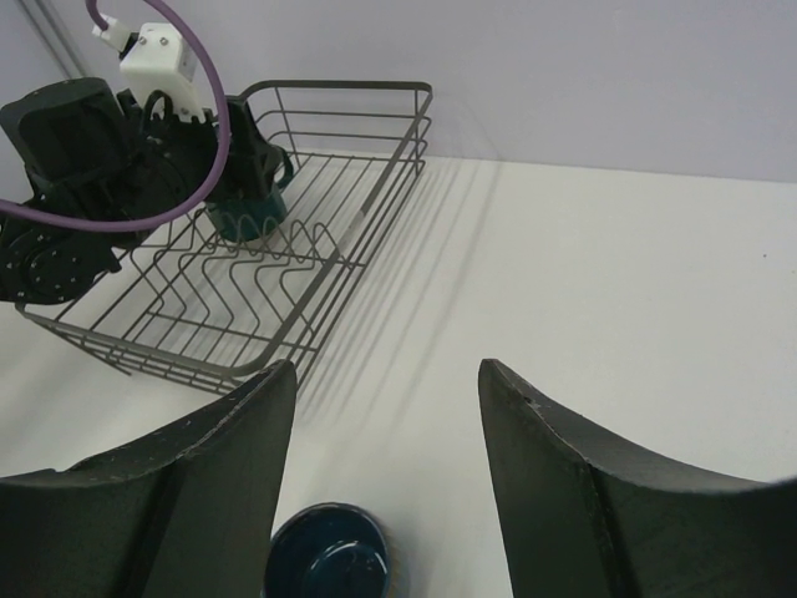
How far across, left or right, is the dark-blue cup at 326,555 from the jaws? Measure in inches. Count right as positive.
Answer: -1.8
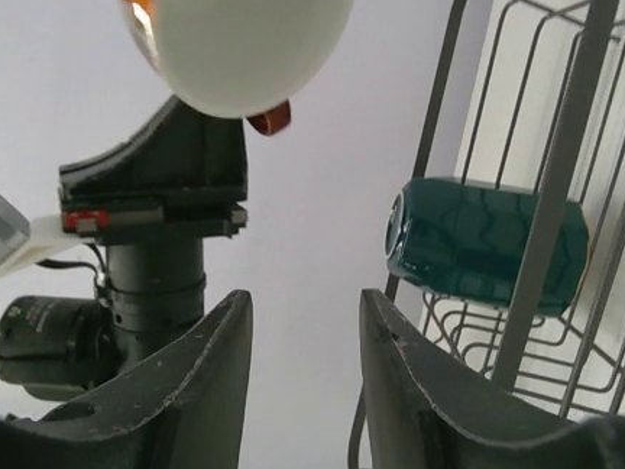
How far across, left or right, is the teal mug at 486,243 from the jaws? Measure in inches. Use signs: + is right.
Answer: +4.1
